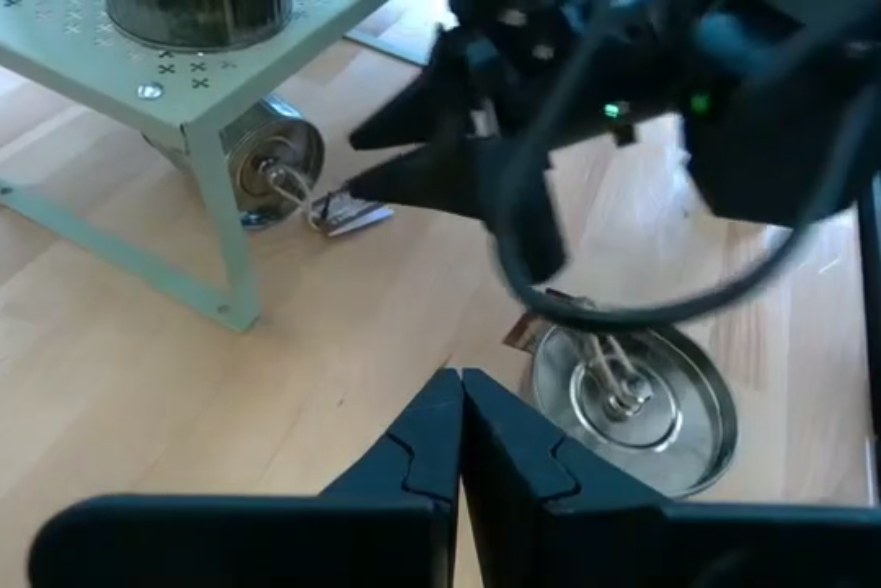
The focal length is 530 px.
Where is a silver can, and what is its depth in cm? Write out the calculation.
Location: (181, 25)
Edge pixels: (118, 26), (283, 26)
Size in the image = 283 - 118 = 165 px
Real size ≈ 6.4 cm
Distance from the camera = focal length * real size / size in the image = 530 * 6.4 / 165 = 20.6 cm
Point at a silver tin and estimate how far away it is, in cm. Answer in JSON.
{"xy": [671, 443], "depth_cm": 18.5}
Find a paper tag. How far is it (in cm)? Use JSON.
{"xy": [345, 213], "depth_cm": 35.0}
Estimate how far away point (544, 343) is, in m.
0.203
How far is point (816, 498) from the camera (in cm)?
27.0
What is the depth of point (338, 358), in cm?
28.8
